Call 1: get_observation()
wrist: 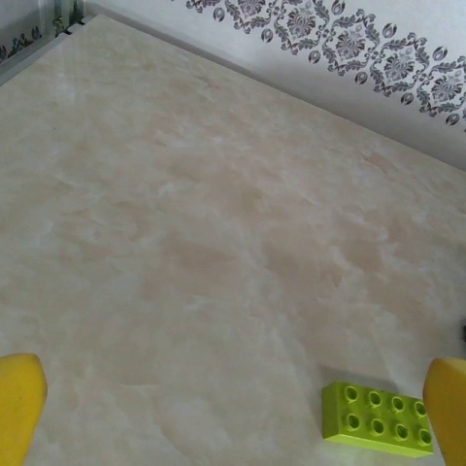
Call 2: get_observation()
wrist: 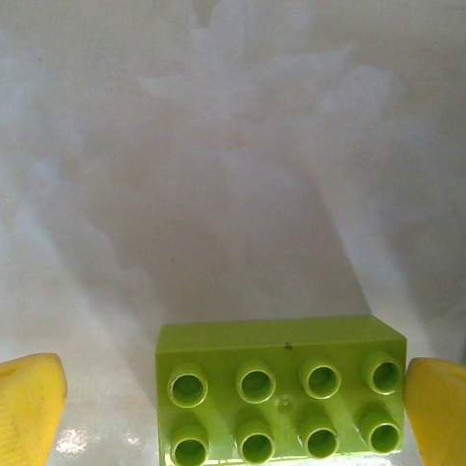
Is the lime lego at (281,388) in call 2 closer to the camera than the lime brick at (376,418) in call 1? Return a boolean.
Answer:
true
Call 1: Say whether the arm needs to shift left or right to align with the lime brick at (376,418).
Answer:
right
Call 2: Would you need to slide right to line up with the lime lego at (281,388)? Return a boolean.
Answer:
true
